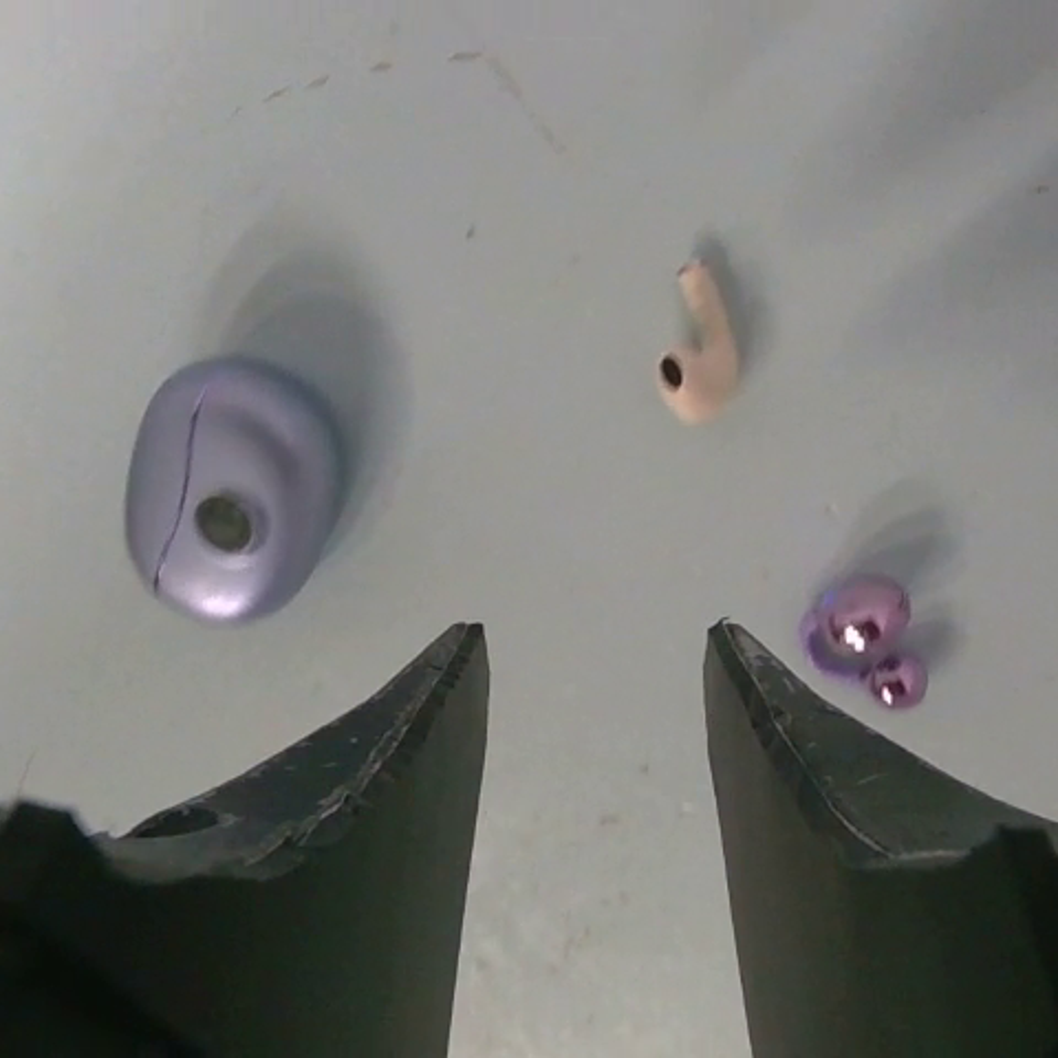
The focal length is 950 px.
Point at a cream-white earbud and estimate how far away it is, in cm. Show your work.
Position in the image: (697, 369)
Edges: (697, 258), (697, 424)
Size in pixels = 424 - 258 = 166 px
Actual size ≈ 3.3 cm
Depth = focal length · actual size / size in pixels = 950 · 3.3 / 166 = 18.9 cm
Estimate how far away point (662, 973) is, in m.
0.241
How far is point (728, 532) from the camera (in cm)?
20.6
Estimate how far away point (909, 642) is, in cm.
20.1
